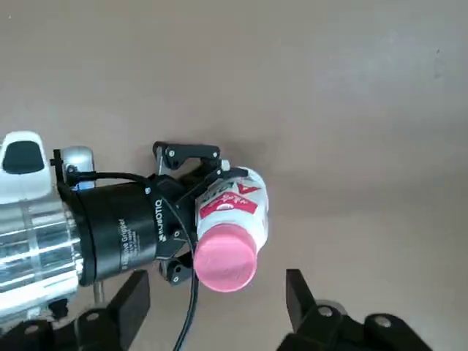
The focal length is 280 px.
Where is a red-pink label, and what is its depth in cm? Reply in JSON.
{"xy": [228, 200], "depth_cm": 22.5}
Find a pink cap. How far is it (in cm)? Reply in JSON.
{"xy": [224, 261], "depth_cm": 17.7}
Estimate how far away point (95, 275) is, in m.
0.201
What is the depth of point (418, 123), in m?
0.344
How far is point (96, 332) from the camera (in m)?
0.091
